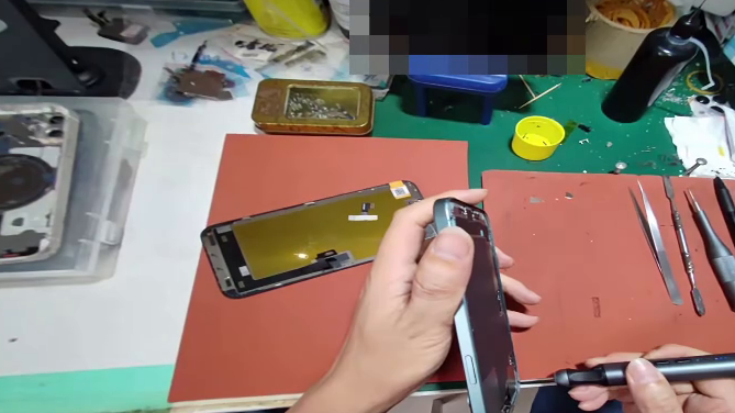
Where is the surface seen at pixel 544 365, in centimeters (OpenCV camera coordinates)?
(11.2, 13.9, 19.1)

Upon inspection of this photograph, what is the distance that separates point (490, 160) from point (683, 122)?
0.657 ft

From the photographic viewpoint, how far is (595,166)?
28.6 cm

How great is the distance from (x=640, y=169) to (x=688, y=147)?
0.059m

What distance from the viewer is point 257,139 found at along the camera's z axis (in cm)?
34.5

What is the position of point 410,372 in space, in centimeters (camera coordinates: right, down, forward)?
(1.6, 10.0, 14.7)

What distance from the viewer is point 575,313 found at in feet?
0.677

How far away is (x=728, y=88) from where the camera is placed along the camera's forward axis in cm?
31.5

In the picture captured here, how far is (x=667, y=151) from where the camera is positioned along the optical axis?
0.924ft

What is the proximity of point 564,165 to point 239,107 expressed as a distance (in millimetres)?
277

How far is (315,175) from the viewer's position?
31.1cm

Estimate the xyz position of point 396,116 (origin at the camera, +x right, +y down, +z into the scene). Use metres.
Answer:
(0.030, -0.100, 0.347)

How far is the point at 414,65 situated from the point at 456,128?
6.5 centimetres

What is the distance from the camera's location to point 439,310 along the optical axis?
0.138 m

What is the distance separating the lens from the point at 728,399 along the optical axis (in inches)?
4.60

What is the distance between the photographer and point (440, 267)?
0.134m
